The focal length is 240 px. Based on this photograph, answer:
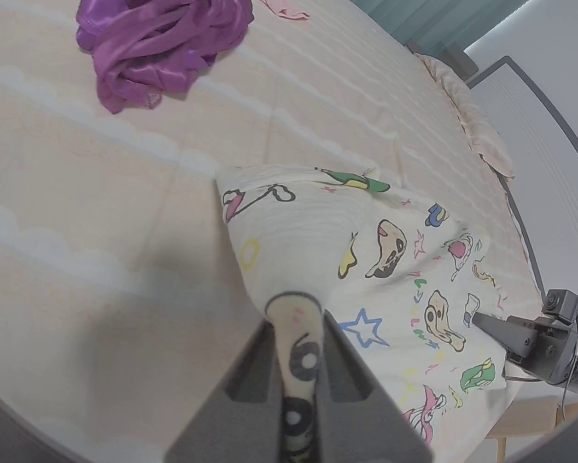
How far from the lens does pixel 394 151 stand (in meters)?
0.29

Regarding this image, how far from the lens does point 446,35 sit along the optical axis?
1074mm

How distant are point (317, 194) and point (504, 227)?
0.82 m

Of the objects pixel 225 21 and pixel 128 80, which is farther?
pixel 225 21

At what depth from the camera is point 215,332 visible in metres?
0.11

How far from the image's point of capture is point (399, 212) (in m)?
0.16

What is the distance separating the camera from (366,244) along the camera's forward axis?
14.1 centimetres

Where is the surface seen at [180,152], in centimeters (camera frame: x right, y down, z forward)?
(-6.7, -4.7, 13.4)

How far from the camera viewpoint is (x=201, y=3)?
0.13 meters

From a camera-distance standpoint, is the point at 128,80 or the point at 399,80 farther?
the point at 399,80

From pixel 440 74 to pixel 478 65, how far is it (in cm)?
53.4

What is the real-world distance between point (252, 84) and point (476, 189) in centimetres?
63.1

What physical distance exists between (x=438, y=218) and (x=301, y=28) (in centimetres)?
34.7

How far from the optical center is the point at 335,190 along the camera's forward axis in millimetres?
128

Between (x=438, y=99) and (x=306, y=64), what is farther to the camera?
(x=438, y=99)

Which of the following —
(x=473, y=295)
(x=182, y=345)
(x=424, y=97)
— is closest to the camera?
(x=182, y=345)

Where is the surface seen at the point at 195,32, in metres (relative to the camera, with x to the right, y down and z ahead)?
(-0.069, -0.137, 0.126)

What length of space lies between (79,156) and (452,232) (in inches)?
11.31

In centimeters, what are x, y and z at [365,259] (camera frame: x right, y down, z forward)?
(4.5, 1.7, 13.8)

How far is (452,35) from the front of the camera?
1.06 metres

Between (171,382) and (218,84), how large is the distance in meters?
0.20

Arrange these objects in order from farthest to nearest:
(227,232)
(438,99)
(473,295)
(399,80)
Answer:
1. (438,99)
2. (399,80)
3. (473,295)
4. (227,232)

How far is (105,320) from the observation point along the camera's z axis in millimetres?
88
